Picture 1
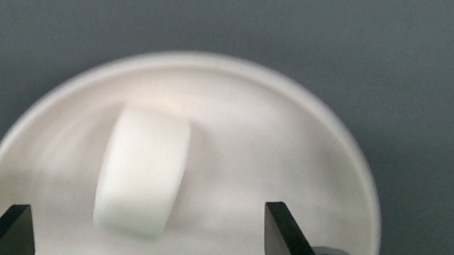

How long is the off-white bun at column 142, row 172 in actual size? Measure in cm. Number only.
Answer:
6.1
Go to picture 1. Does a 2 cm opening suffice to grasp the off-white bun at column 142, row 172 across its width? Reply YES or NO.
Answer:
NO
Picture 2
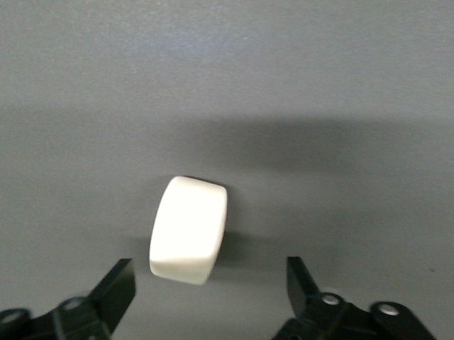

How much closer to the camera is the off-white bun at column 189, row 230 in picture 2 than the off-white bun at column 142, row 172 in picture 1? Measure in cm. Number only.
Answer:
3.7
